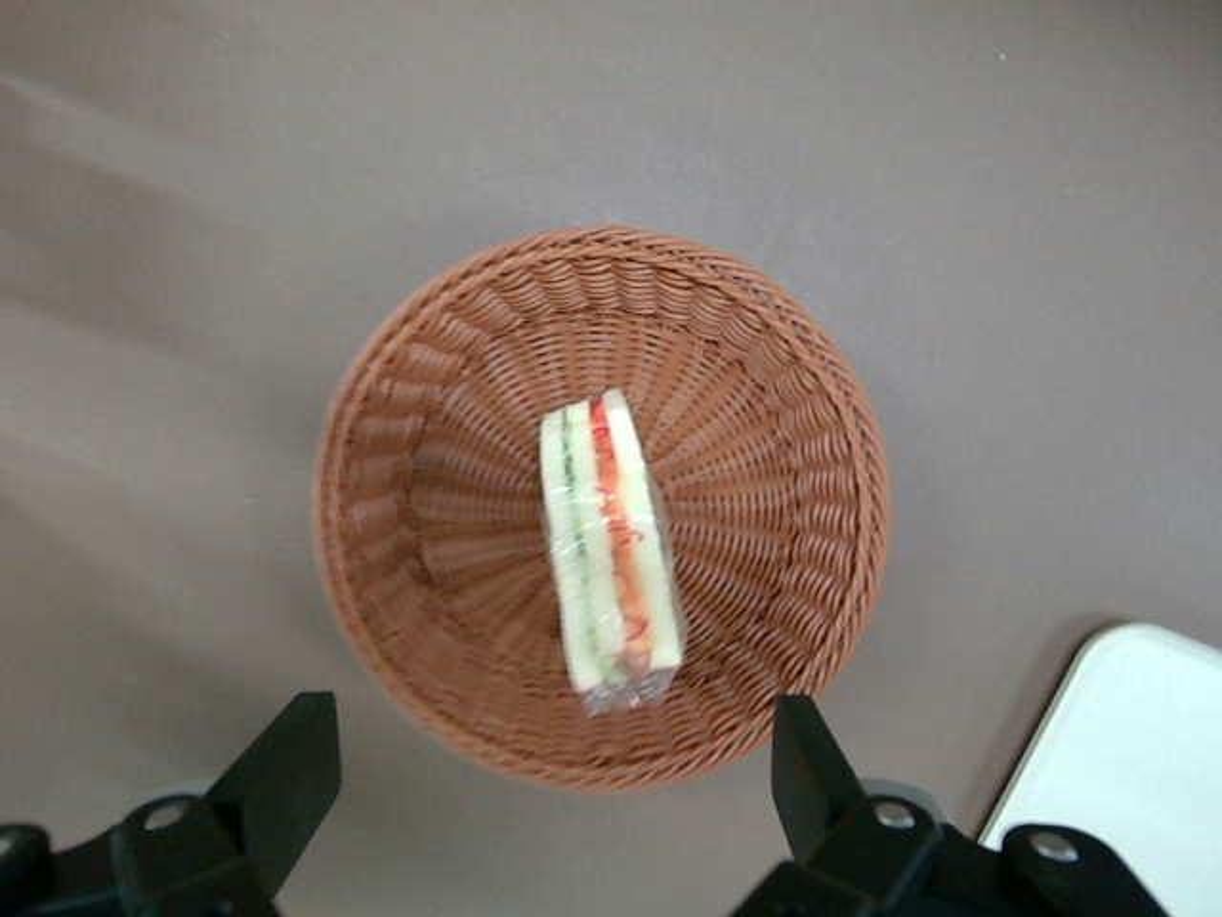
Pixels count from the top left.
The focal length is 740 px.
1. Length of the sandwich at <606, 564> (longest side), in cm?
15.4 centimeters.
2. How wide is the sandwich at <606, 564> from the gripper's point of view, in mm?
53 millimeters.
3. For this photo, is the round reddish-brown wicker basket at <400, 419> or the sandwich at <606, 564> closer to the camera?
The sandwich.
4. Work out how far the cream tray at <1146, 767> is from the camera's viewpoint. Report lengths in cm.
44.7 centimeters.
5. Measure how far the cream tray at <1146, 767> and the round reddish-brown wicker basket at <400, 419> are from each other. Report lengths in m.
0.487 meters.
